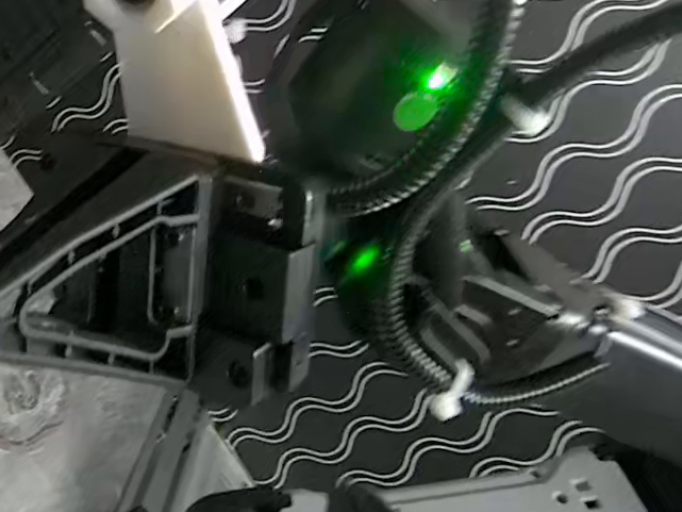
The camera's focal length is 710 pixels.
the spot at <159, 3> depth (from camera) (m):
0.217
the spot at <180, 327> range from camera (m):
0.226
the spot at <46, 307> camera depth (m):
0.202
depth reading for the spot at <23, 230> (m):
0.196
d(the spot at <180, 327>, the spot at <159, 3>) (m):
0.096
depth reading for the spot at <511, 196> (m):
0.747
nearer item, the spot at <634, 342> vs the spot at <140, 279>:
spot at <140, 279>
